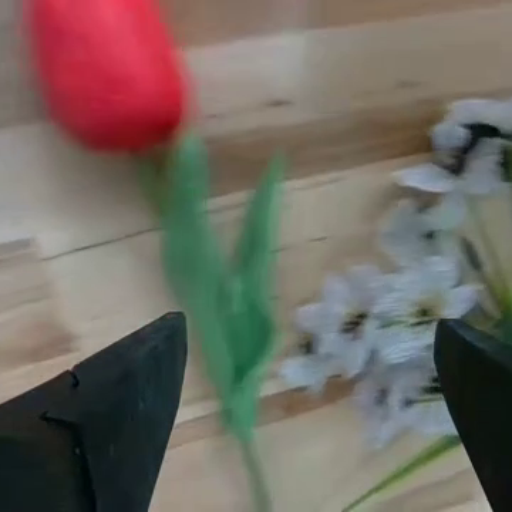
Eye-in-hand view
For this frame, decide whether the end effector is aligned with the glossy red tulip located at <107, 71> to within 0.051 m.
no

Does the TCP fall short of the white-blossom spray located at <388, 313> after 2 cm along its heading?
yes

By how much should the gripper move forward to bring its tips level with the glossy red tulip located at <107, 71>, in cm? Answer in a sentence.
The approach-axis offset between the TCP and the glossy red tulip located at <107, 71> is 1.7 cm.

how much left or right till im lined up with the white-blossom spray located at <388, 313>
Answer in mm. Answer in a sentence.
Measured sideways from the fingers, the position of the white-blossom spray located at <388, 313> is 26 mm right.

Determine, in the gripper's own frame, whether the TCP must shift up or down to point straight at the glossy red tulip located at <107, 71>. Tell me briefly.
It's up.

